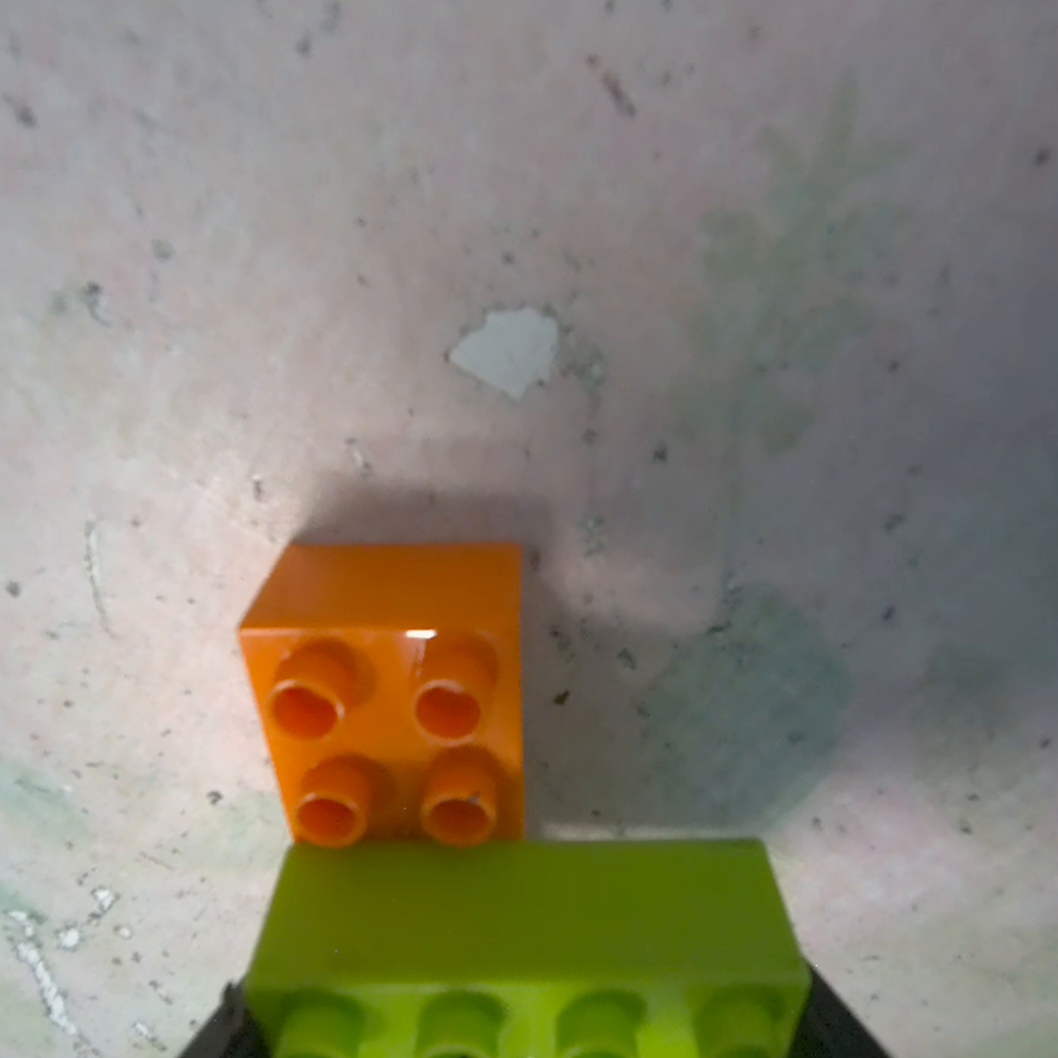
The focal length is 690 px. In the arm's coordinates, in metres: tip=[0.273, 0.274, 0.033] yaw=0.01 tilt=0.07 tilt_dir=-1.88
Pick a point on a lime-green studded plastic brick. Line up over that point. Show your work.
Lime-green studded plastic brick: at (571, 984)
Going straight down, the gripper lands at: (513, 983)
Error right in the picture ≈ 0.006 m
Error up in the picture ≈ 0.021 m
Picture right, in the arm's axes = (cos(yaw), sin(yaw)) = (cos(0.01), sin(0.01)) = (1.000, 0.010)
Picture up, in the arm's axes = (-sin(yaw), cos(yaw)) = (-0.010, 1.000)
Move = error right · picture right + error up · picture up = 0.006 · (1.000, 0.010) + 0.021 · (-0.010, 1.000) = (0.006, 0.021) m
Goal = tip + move = (0.273, 0.274) + (0.006, 0.021) = (0.279, 0.295) m
Length of the move = √(0.006² + 0.021²) = 0.022 m
Lined up to begin with (within 0.02 m)? 0.022 ≥ 0.02, so no
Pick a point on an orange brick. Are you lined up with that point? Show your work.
Orange brick: at (380, 631)
Going straight down, the gripper lands at: (513, 983)
Error right in the picture ≈ -0.014 m
Error up in the picture ≈ 0.050 m
Picture right, in the arm's axes = (cos(yaw), sin(yaw)) = (cos(0.01), sin(0.01)) = (1.000, 0.010)
Picture up, in the arm's axes = (-sin(yaw), cos(yaw)) = (-0.010, 1.000)
Move = error right · picture right + error up · picture up = -0.014 · (1.000, 0.010) + 0.050 · (-0.010, 1.000) = (-0.015, 0.050) m
Goal = tip + move = (0.273, 0.274) + (-0.015, 0.050) = (0.258, 0.324) m
Length of the move = √((-0.015)² + 0.050²) = 0.052 m
Lined up (within 0.02 m)? 0.052 ≥ 0.02, so no
